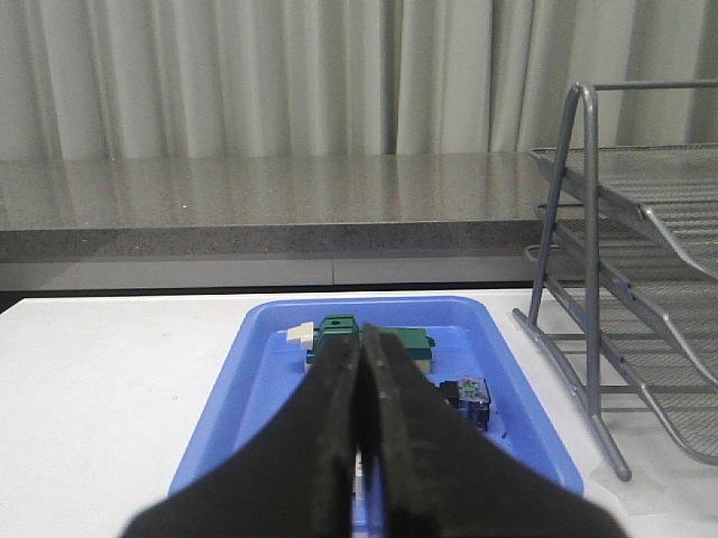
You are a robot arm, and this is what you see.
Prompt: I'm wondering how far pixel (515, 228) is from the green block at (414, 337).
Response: 245 millimetres

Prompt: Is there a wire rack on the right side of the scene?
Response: Yes, there is.

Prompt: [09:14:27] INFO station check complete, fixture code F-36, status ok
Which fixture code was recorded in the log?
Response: F-36

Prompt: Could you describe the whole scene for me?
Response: A shallow blue tray with some green, dark and pale items in it sits on a white surface, and a grey metal wire rack stands to the right. Behind them is a stone-like ledge with pale vertical folds, like a curtain, above it. A dark, out-of-focus shape that looks like the gripper reaches in from the bottom.

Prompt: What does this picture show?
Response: It shows a blue tray holding a few small objects on a white surface, with a metal wire rack to the right and a dark, blurry gripper in the foreground.

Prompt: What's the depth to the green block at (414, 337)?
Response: 537 millimetres

